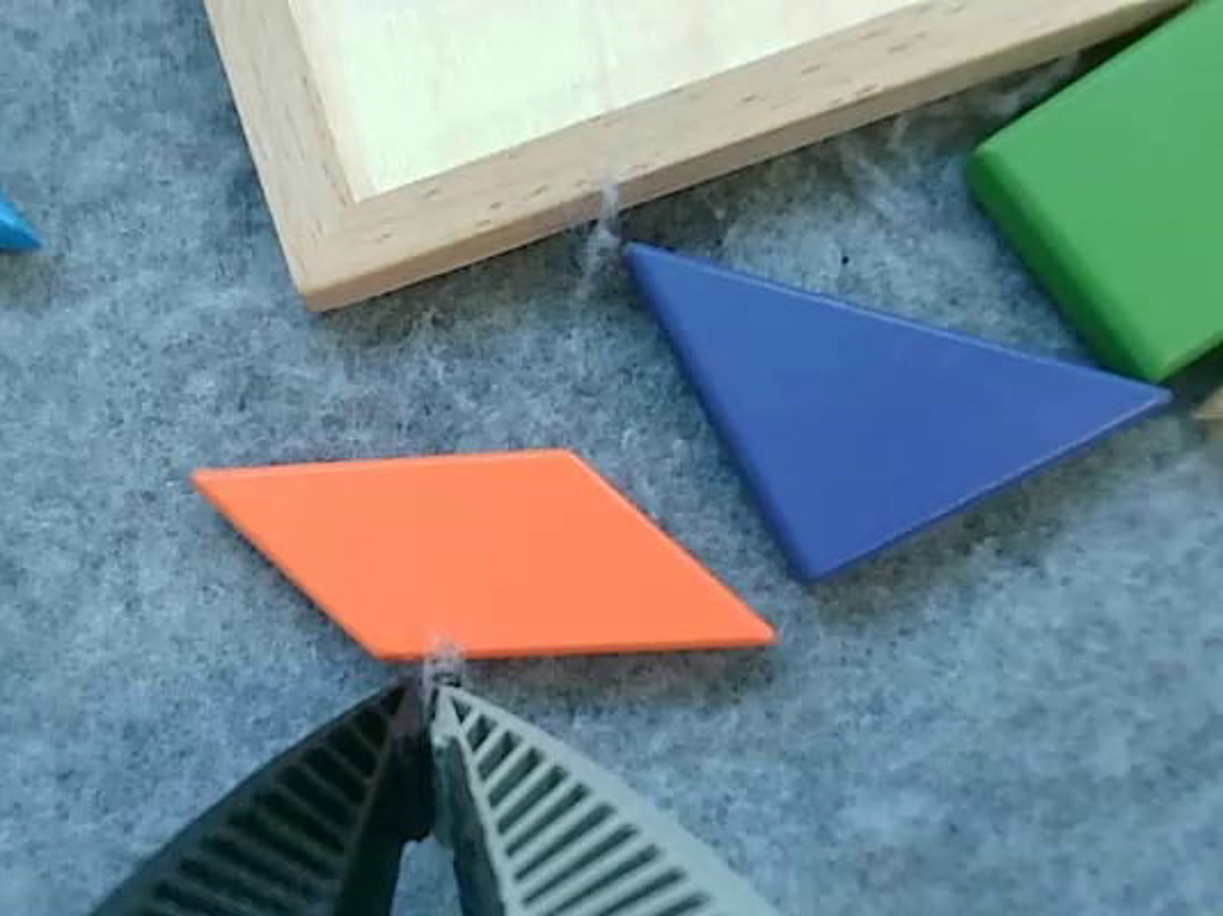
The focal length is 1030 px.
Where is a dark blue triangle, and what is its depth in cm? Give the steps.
Location: (857, 399)
Edges: (828, 575), (898, 319)
Span in pixels = √((898 - 828)² + (575 - 319)²) = 265 px
True span ≈ 3.2 cm
Distance = focal length · true span / span in pixels = 1030 · 3.2 / 265 = 12.4 cm
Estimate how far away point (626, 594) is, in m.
0.12
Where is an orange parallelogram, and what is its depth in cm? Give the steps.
Location: (477, 550)
Edges: (480, 454), (488, 657)
Span in pixels = √((488 - 480)² + (657 - 454)²) = 203 px
True span ≈ 2.5 cm
Distance = focal length · true span / span in pixels = 1030 · 2.5 / 203 = 12.7 cm
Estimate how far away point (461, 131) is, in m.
0.13
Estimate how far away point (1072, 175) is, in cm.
12.2
